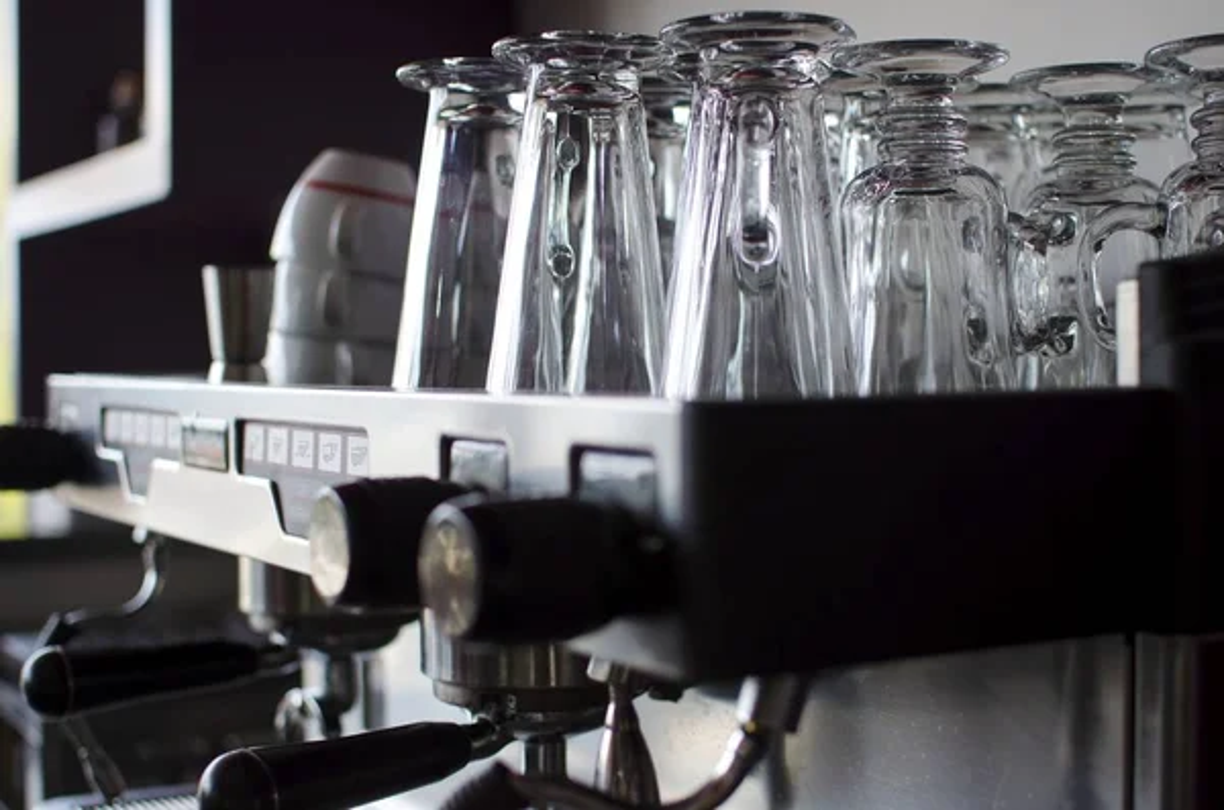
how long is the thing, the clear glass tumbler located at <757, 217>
approx. 157 mm

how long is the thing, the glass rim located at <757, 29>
approx. 77 mm

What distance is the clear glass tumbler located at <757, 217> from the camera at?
approx. 996 mm

